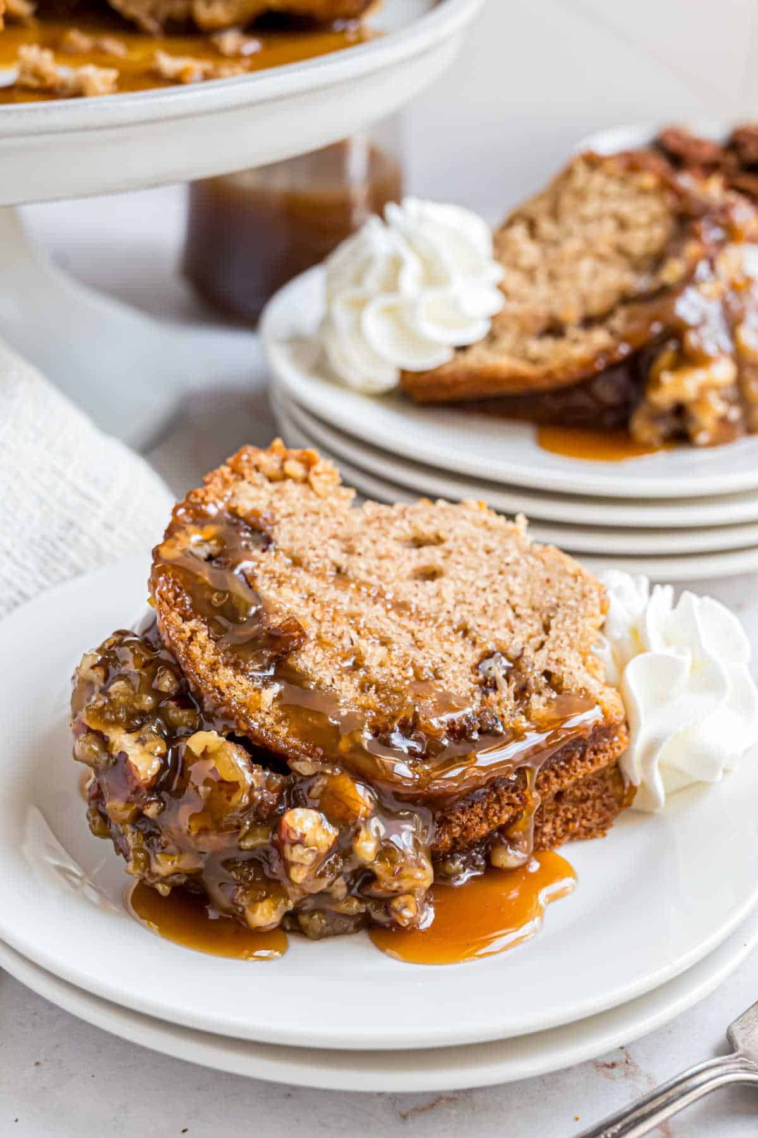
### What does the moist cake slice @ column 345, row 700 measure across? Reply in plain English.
Edge to edge, the moist cake slice @ column 345, row 700 spans 10.2 centimetres.

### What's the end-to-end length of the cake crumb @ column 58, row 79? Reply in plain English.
The longest visible dimension of the cake crumb @ column 58, row 79 is 2.6 centimetres.

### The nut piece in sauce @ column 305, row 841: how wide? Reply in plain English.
Side to side, the width of the nut piece in sauce @ column 305, row 841 is about 1.2 centimetres.

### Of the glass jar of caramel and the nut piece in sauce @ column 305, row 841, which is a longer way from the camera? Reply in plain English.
Of the pair the glass jar of caramel and the nut piece in sauce @ column 305, row 841, the one farther out is the glass jar of caramel.

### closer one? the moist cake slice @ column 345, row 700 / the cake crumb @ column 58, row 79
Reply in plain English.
Between the moist cake slice @ column 345, row 700 and the cake crumb @ column 58, row 79, the one closer to the camera is the moist cake slice.

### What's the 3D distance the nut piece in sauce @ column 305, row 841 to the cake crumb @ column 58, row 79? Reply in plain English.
The straight-line distance between the nut piece in sauce @ column 305, row 841 and the cake crumb @ column 58, row 79 is 21.5 centimetres.

